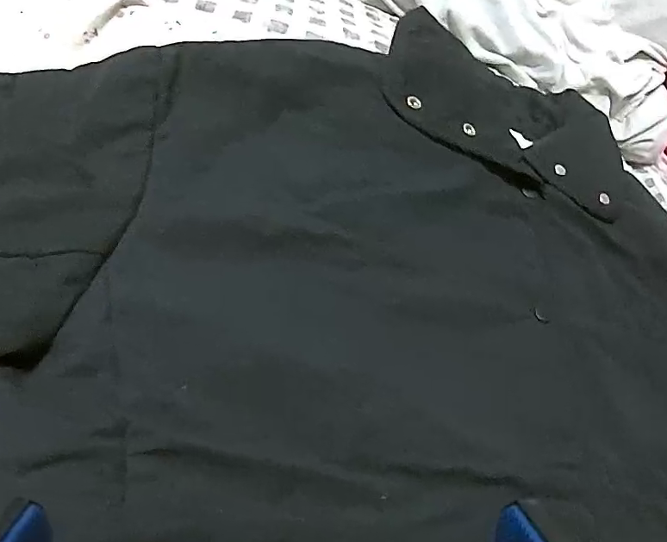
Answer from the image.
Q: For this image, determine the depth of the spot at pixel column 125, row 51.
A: 0.295m
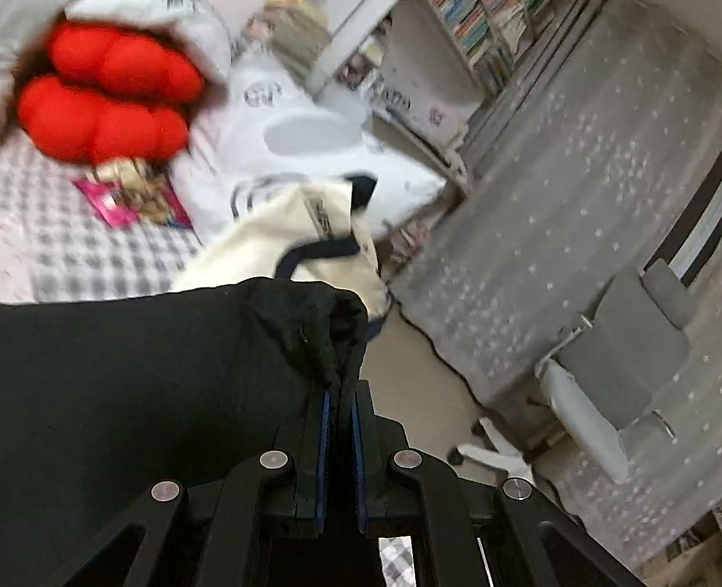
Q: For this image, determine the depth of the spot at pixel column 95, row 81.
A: 0.386m
